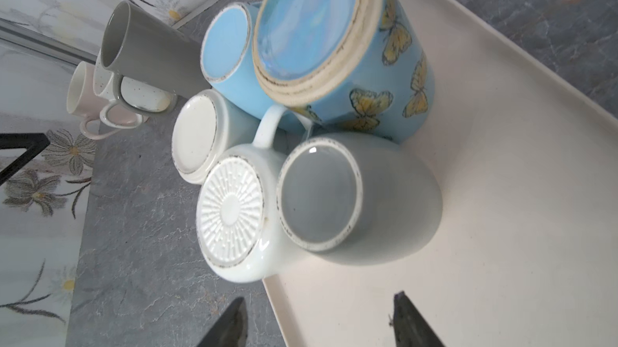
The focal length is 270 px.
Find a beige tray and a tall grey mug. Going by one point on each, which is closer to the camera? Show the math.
Beige tray: at (543, 282), depth ≈ 15.2 cm
Tall grey mug: at (146, 51), depth ≈ 31.7 cm
Comparison: 15.2 < 31.7
Closer to the camera: beige tray
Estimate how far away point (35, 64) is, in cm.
58.3
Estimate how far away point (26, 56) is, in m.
0.573
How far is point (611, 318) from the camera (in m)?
0.136
